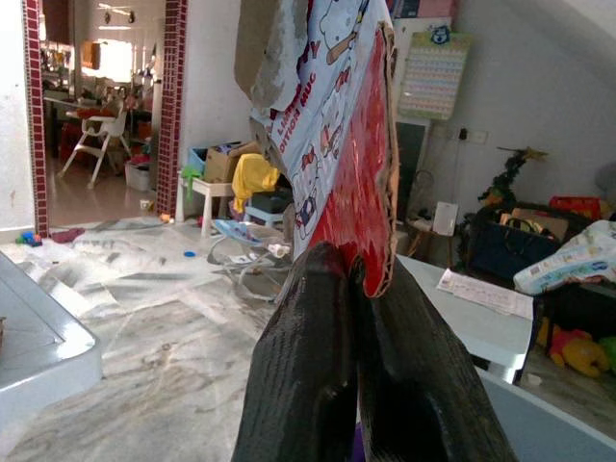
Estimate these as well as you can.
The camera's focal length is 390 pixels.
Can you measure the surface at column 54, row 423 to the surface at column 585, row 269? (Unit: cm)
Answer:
approx. 176.9 cm
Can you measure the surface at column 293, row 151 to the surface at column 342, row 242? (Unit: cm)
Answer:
approx. 8.0 cm
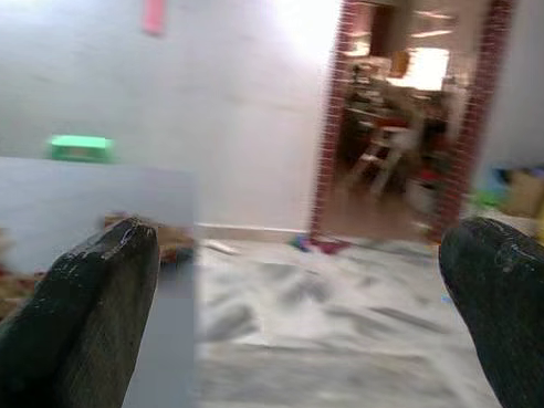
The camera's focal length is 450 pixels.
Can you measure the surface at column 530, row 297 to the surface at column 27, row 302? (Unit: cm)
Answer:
approx. 7.9 cm
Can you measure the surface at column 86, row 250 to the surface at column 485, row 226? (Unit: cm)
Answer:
approx. 7.7 cm
